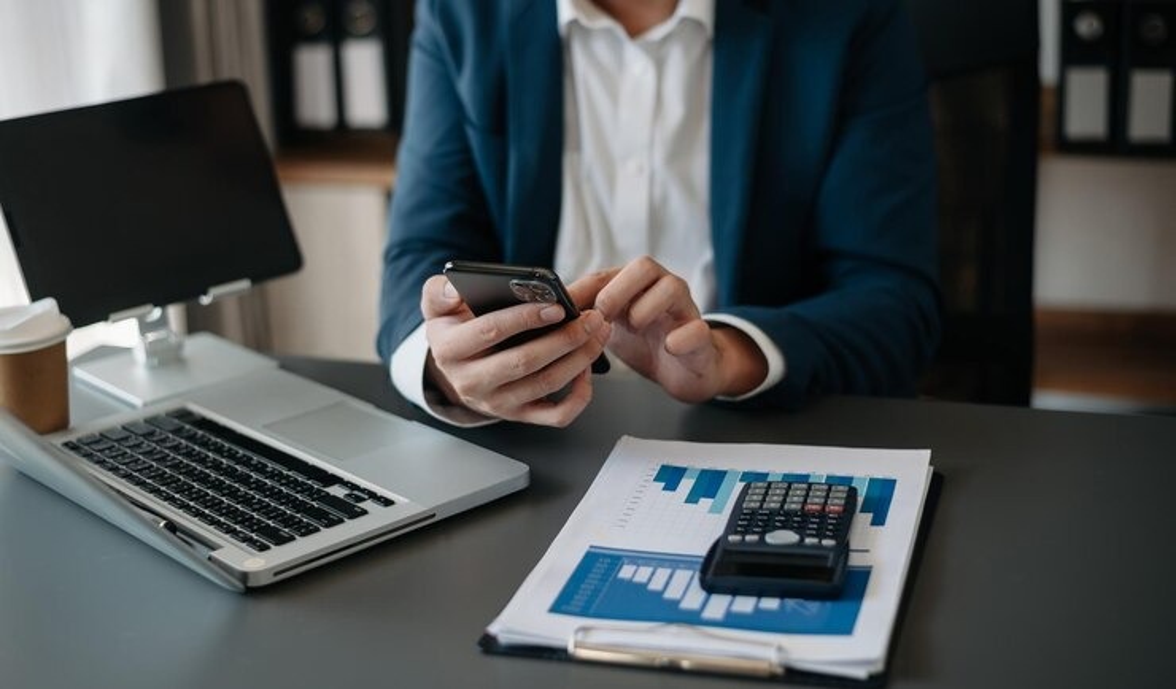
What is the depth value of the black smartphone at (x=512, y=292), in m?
I'd estimate 1.456 m.
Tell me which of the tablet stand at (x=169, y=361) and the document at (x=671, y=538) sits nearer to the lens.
The document is in front.
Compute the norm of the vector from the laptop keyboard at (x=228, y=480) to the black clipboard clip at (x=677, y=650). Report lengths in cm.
Around 36.6 cm, point to point.
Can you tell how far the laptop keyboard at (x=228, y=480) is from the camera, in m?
About 1.466 m from the camera.
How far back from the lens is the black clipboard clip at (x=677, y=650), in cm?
About 124.1 cm from the camera.
